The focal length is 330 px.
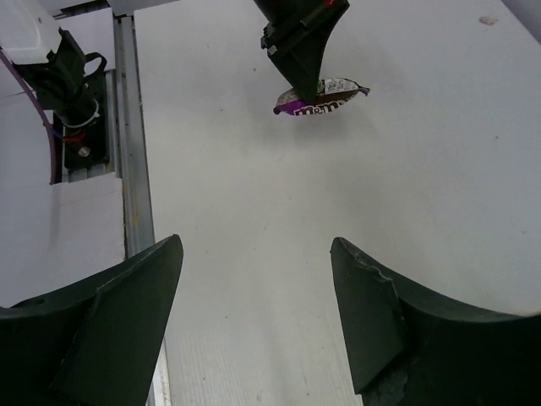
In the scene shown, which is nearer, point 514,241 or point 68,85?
point 514,241

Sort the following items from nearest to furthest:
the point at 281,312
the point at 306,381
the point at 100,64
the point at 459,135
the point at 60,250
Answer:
the point at 306,381, the point at 281,312, the point at 60,250, the point at 459,135, the point at 100,64

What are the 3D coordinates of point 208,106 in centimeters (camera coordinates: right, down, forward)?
(-10.7, -17.4, 56.6)

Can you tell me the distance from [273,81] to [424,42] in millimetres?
286

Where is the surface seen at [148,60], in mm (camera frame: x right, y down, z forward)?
(-234, -281, 627)

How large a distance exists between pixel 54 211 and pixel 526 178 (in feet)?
2.290

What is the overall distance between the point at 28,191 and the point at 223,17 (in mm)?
484

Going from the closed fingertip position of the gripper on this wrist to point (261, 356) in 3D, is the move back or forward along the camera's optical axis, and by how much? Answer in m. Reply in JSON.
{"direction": "forward", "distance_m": 0.242}

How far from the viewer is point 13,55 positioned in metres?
0.419

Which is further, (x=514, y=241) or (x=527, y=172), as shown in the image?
(x=527, y=172)

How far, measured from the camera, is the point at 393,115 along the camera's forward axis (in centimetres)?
53.1

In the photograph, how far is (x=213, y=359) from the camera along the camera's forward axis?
394 millimetres

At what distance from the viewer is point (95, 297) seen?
0.079 metres

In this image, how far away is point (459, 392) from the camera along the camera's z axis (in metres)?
0.056

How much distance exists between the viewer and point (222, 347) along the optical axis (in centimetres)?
39.9

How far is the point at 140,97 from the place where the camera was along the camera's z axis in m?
0.588

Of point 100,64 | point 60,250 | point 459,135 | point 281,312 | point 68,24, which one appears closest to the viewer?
point 281,312

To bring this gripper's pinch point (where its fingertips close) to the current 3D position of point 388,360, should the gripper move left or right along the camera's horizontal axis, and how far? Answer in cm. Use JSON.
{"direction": "right", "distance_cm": 3.5}

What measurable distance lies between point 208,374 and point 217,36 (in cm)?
58.8

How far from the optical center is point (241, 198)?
0.485 metres

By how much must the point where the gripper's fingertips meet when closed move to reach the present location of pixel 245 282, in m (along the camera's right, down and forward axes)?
(-0.027, 0.080, 0.282)

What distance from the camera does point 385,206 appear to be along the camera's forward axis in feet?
1.521

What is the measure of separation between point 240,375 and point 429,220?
1.040ft

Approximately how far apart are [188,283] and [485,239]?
1.299 feet

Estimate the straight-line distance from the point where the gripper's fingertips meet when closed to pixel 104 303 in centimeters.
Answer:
7.8

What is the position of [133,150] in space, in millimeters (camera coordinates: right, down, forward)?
(-227, -95, 542)

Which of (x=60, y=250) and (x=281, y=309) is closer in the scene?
(x=281, y=309)
